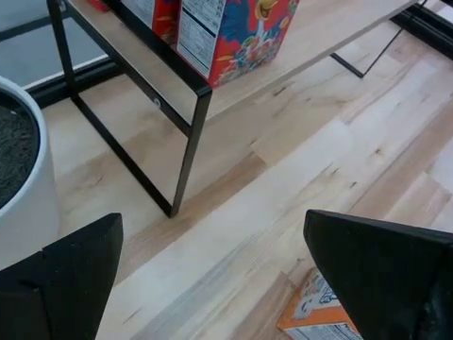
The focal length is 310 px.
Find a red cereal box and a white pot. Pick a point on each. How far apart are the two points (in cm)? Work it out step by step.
Red cereal box: at (231, 29), depth ≈ 18.2 cm
White pot: at (19, 229), depth ≈ 19.0 cm
Offset in the image plane ≈ 17.9 cm
Depth offset = 19.0 - 18.2 = 0.8 cm
Total distance = √(offset in the image plane² + depth offset²) = √(17.9² + 0.8²) = 17.9 cm
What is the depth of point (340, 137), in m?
0.417
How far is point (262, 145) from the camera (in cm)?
39.0
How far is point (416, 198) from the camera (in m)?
0.384
